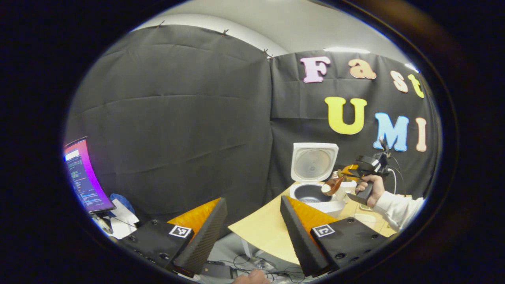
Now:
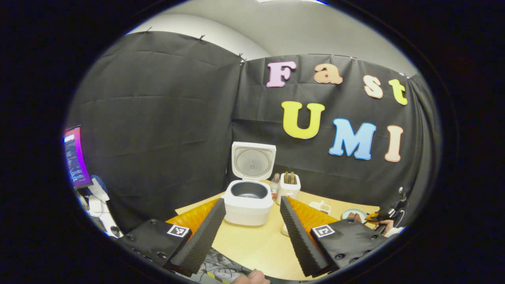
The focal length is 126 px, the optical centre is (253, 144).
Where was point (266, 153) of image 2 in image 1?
[328, 152]
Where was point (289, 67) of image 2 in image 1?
[323, 62]
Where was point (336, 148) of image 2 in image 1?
[379, 142]
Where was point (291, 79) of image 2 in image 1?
[328, 74]
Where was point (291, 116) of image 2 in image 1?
[336, 112]
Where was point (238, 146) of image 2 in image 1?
[300, 148]
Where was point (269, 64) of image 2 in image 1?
[301, 60]
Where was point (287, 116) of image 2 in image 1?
[332, 112]
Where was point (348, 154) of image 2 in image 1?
[390, 146]
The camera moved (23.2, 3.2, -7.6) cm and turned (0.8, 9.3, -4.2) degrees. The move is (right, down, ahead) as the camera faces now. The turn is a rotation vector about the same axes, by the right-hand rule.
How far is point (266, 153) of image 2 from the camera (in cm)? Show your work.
Match in image 1: (328, 152)
Lens distortion: too large to triangulate
Depth ≈ 72.8 cm
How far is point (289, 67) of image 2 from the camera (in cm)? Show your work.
Match in image 1: (323, 62)
Lens distortion: too large to triangulate
Depth ≈ 100.6 cm
